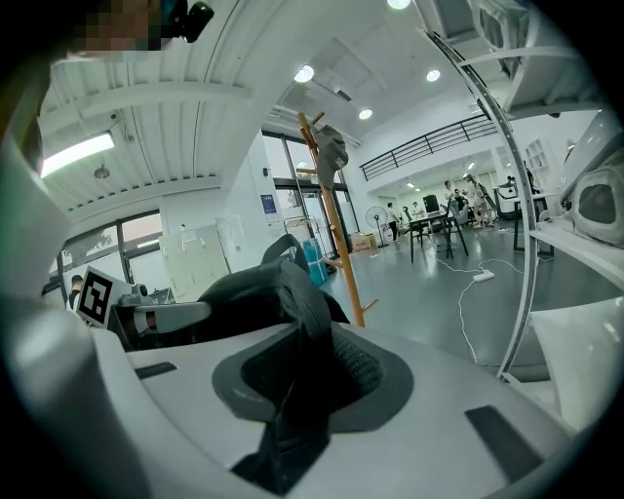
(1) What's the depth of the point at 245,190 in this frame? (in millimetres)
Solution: About 2807 mm.
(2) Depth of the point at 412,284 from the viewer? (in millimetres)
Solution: Around 1688 mm.
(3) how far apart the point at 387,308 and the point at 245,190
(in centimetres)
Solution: Straight line: 323.8 cm.
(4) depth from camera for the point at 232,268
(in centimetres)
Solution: Somewhere near 219.3 cm.
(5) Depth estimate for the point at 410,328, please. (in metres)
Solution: Approximately 0.999 m.
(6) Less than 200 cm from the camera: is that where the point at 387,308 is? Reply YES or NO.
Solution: YES
